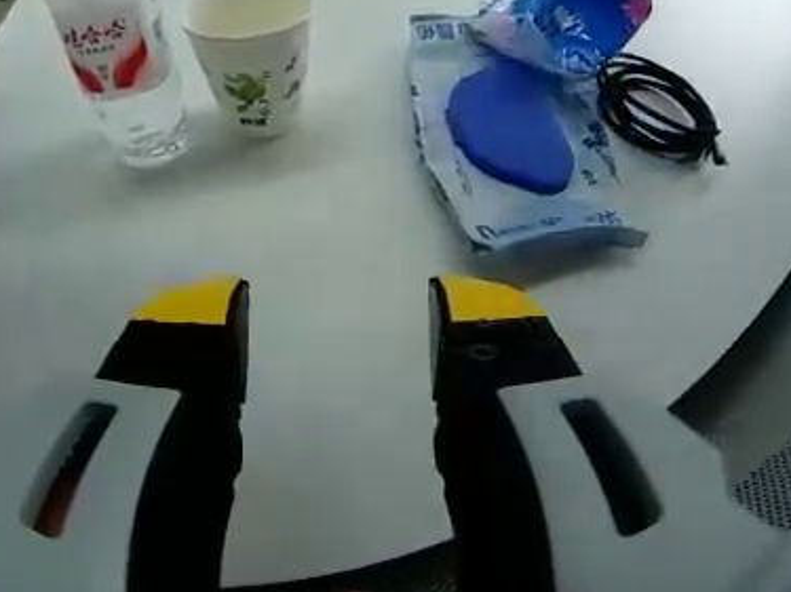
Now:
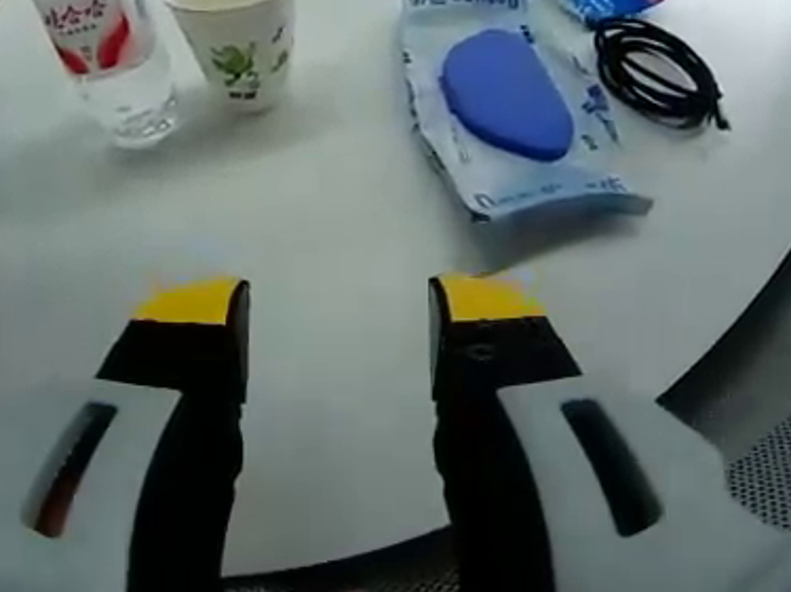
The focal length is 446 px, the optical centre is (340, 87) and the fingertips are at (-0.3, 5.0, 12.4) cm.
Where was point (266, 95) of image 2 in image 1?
[277, 122]
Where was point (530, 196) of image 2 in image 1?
[530, 228]
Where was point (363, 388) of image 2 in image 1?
[364, 401]
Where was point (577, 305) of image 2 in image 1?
[573, 332]
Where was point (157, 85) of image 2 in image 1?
[169, 107]
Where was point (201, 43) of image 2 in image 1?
[215, 69]
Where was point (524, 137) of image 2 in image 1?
[525, 171]
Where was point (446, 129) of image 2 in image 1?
[450, 161]
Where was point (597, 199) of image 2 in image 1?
[595, 231]
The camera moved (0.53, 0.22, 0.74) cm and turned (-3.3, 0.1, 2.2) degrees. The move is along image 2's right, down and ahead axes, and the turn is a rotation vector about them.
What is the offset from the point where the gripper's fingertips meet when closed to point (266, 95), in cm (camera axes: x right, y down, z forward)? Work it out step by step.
Same point in image 1: (277, 122)
Lens distortion: small
With the camera's turn undone = (277, 122) rotated by (3.3, -0.1, -2.2) degrees = (277, 99)
Disparity in x = 277 - 266 = 11 px
Pixels from centre = 277 - 340 = -63 px
Depth = (focal length * move right - pixels from centre * move ahead) / disparity = (446 * 0.53 - (-63) * 0.74) / 11 = (236.38 - (-46.62)) / 11 = 283 / 11 = 25.7 cm
Right of the camera = (x - centre x) * depth / focal length = (266 - 340) * 25.7 / 446 = -4.3 cm
Down from the camera = (y - centre y) * depth / focal length = (95 - 87) * 25.7 / 446 = 0.5 cm
Offset = (right, down, depth) - fingertips = (-4.3, 0.5, 25.7) - (-0.3, 5.0, 12.4) = (-4.0, -4.5, 13.3) cm
Between the fingers? no
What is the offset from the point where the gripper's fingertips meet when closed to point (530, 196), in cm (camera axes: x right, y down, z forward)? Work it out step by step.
Same point in image 1: (530, 228)
Lens distortion: too large to triangulate
Depth ~ 18.9 cm
Right of the camera ~ 8.8 cm
Down from the camera ~ 5.1 cm
Offset = (right, down, depth) - fingertips = (8.8, 5.1, 18.9) - (-0.3, 5.0, 12.4) = (9.1, 0.1, 6.5) cm
Between the fingers? no
